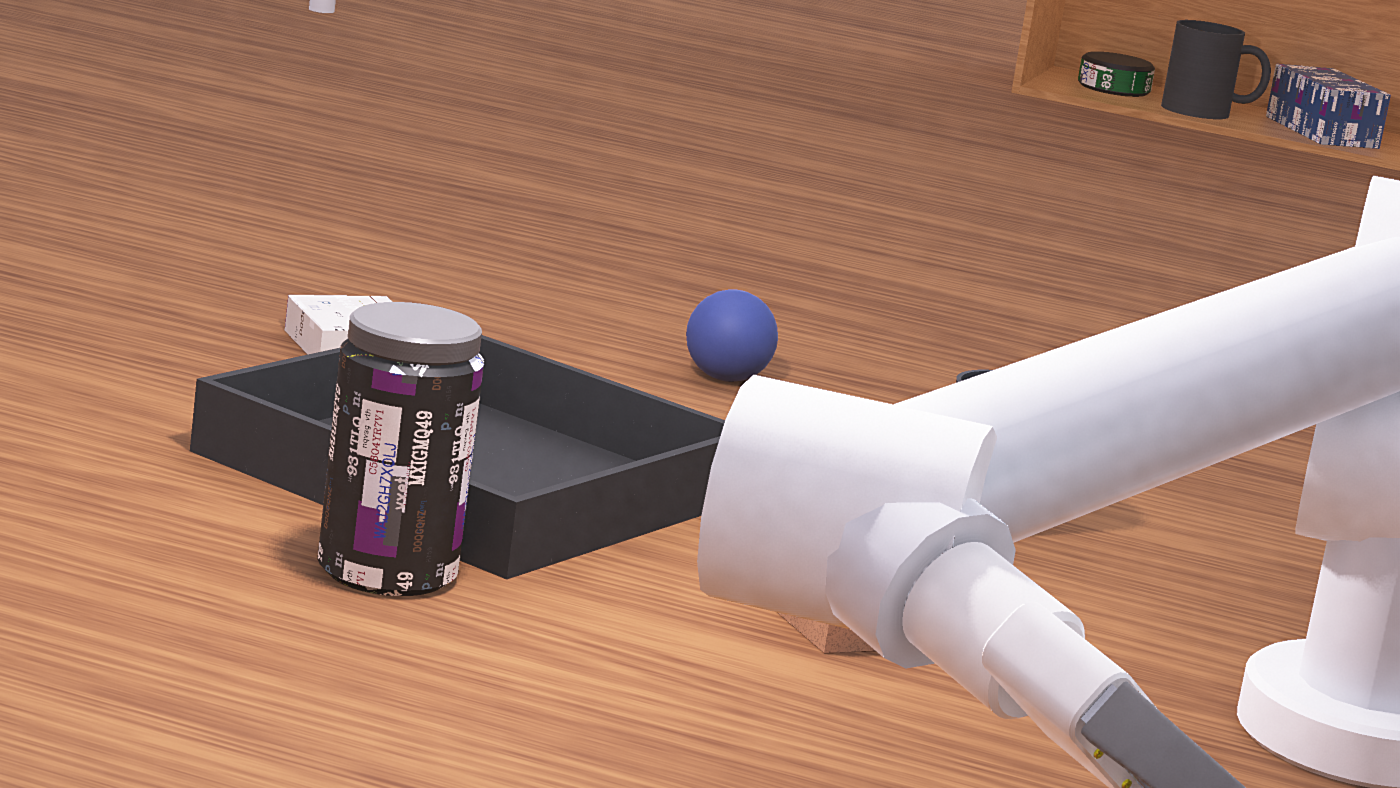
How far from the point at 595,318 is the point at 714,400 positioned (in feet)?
0.637

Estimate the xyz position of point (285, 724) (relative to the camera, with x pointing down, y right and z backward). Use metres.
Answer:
(0.166, -0.209, -1.543)

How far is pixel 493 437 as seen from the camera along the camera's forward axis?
2.017 metres

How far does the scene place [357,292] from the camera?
7.591 feet

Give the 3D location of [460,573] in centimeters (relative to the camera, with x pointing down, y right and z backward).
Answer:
(10.4, -13.9, -177.9)

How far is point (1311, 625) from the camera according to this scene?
1.701 metres

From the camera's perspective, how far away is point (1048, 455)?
4.714 feet

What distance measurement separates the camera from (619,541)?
6.122 feet

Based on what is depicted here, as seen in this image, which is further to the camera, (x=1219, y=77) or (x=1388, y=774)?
(x=1219, y=77)

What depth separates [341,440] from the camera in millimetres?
1714

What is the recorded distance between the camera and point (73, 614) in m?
1.640

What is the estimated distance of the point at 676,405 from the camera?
6.525ft

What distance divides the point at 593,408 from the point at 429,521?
32.5 cm

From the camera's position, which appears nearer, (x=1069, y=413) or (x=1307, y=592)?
(x=1069, y=413)

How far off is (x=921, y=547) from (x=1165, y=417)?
0.203 metres

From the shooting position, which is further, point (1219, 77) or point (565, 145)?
point (1219, 77)

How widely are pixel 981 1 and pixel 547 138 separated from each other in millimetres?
1300
